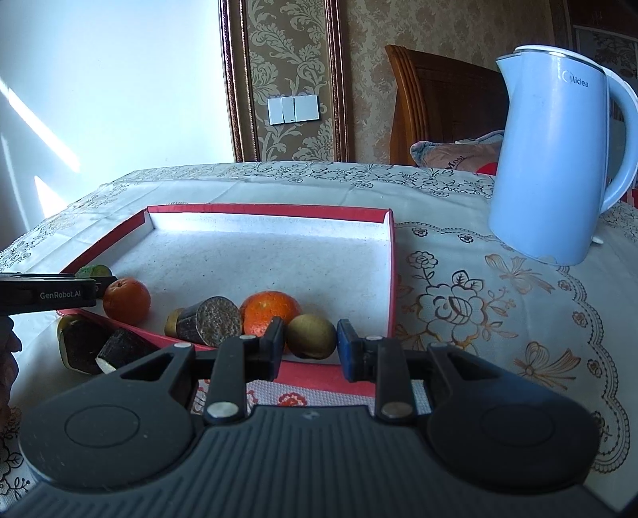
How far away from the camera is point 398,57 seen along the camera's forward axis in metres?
0.95

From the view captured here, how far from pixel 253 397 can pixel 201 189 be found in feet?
1.42

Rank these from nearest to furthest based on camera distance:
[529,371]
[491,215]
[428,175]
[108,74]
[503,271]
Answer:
1. [529,371]
2. [503,271]
3. [491,215]
4. [428,175]
5. [108,74]

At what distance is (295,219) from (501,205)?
24.1 cm

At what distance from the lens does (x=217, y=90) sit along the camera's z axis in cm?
81.2

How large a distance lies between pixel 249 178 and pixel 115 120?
0.64m

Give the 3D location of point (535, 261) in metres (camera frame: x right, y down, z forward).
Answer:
(0.239, 0.010, 0.248)

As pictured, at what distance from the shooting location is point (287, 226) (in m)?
0.32

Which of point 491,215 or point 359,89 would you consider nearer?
point 491,215

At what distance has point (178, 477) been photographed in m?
0.04

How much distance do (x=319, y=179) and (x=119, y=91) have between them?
78.0 centimetres

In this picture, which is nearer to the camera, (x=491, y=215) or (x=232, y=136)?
(x=491, y=215)

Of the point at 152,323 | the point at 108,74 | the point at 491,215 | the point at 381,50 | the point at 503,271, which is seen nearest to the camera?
the point at 152,323

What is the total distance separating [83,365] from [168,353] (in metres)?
0.16

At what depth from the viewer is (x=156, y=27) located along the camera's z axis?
2.143 feet

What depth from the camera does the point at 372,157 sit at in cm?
117.4

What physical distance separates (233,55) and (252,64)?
2.78 inches

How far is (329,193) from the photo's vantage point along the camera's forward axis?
43.4 centimetres

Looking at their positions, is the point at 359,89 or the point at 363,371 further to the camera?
the point at 359,89

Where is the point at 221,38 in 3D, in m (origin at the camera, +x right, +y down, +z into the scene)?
(-0.273, -0.662, 0.714)

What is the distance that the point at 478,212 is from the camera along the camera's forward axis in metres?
0.36

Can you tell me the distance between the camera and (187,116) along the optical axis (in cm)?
83.3

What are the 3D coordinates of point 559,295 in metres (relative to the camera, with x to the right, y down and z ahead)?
(0.231, 0.041, 0.201)
